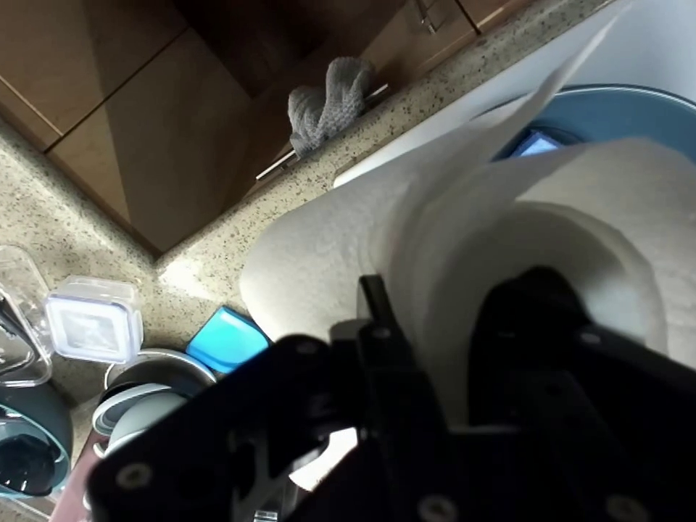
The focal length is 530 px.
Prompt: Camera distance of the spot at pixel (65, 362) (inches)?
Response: 30.8 in

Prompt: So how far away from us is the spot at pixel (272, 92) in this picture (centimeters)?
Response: 124.4 cm

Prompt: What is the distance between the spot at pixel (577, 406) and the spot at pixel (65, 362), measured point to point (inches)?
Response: 33.2 in

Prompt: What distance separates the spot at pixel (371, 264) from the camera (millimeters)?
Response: 178 mm

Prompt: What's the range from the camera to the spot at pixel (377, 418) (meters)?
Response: 0.092 m

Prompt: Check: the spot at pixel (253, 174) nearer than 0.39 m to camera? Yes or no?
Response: no

